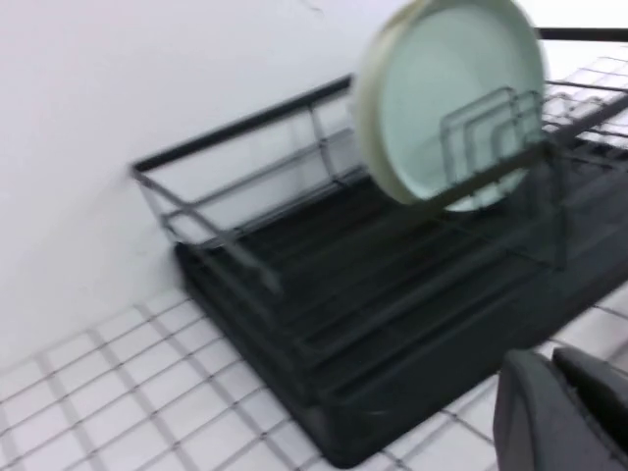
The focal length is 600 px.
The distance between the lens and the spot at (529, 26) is 20.4 inches.
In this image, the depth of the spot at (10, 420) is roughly 18.1 inches.
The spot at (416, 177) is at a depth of 20.3 inches.
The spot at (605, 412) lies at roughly 3.6 inches from the camera.
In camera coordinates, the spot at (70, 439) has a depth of 16.8 inches.
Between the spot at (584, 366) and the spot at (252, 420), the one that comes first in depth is the spot at (584, 366).
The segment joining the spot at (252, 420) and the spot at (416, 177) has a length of 9.6 inches.
